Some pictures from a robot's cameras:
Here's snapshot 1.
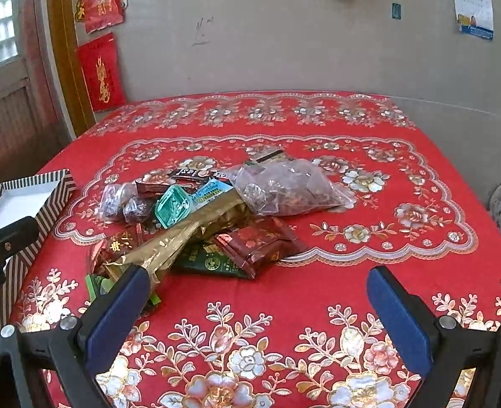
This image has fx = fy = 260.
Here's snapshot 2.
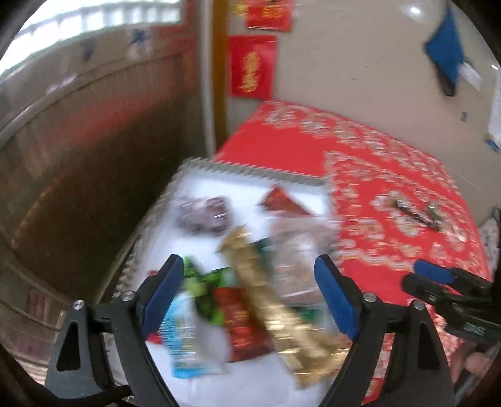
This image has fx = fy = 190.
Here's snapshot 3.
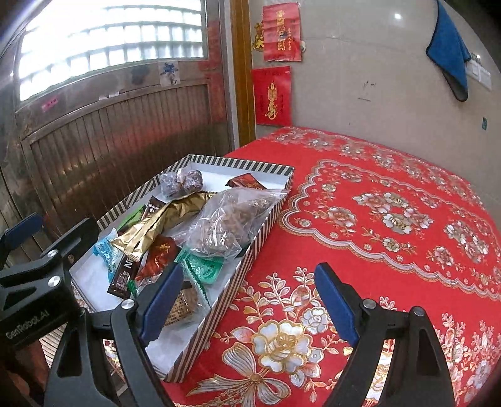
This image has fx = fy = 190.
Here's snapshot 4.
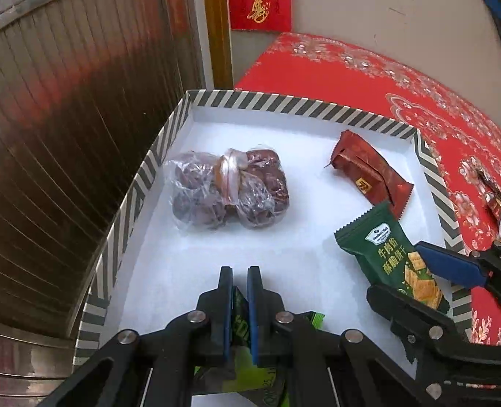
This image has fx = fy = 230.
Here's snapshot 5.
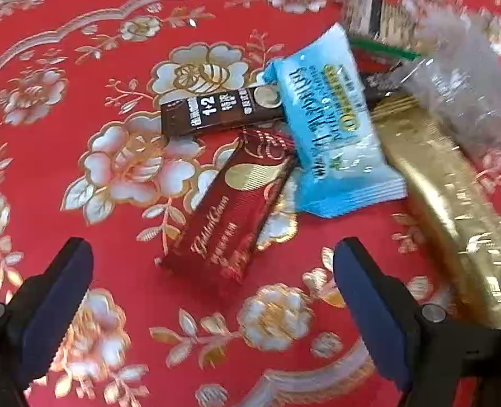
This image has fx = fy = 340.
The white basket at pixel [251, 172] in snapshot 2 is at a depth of 0.293 m.
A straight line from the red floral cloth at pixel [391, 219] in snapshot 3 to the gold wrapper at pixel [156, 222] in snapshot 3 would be 0.340 m long.
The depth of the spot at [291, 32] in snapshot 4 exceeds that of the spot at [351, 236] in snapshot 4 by 0.348 m.
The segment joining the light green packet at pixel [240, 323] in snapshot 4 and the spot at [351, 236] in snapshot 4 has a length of 0.077 m.
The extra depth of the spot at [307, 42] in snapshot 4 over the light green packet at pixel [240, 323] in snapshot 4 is 0.320 m.
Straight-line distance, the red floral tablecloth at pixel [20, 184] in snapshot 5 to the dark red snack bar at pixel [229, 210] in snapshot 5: 0.116 m.
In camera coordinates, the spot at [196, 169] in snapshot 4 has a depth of 0.122 m.
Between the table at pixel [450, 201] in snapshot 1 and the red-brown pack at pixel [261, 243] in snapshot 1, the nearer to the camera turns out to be the red-brown pack.
